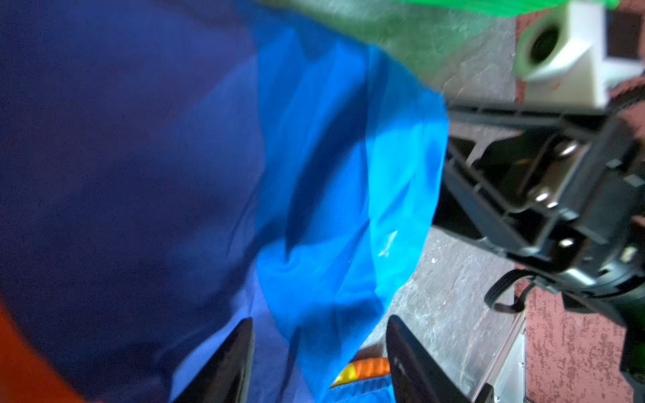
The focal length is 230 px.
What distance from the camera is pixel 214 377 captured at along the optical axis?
0.211ft

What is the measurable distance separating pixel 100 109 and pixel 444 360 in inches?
15.35

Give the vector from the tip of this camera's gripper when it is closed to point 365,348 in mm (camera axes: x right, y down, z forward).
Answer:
(39, 67, 99)

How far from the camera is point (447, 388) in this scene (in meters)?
0.061

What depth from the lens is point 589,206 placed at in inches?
3.77

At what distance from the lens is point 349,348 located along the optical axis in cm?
15.2

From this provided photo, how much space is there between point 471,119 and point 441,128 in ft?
0.060

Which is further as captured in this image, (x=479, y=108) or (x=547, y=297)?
(x=547, y=297)

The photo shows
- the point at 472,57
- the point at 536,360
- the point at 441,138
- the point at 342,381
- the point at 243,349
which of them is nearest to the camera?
the point at 243,349

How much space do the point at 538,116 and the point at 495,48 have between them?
28.4 cm

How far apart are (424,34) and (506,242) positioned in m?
0.189

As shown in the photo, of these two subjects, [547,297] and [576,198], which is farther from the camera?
[547,297]

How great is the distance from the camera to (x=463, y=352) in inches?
12.85

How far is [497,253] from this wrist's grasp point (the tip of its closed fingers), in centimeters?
10.3

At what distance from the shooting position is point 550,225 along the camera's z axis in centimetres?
9.6

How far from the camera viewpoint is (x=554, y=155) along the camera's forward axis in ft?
0.335

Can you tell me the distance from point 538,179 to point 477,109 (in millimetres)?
41

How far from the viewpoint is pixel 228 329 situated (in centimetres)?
12.3

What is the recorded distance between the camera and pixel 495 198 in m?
0.104

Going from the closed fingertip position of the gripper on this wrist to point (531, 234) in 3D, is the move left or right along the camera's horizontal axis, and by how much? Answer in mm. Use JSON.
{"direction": "right", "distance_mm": 94}

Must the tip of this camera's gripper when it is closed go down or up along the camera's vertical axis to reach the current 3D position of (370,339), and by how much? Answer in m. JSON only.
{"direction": "down", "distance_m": 0.062}

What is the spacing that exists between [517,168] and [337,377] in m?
0.175

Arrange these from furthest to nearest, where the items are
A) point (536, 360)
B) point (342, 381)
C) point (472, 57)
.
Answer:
point (536, 360) → point (472, 57) → point (342, 381)

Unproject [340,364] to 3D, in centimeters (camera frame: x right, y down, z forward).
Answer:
(1.4, 10.4, 15.2)

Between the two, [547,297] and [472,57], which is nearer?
[472,57]

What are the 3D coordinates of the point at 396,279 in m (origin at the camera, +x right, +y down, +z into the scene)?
(0.049, 0.048, 0.144)

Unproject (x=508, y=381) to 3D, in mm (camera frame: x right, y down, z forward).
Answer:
(394, 354, 473)
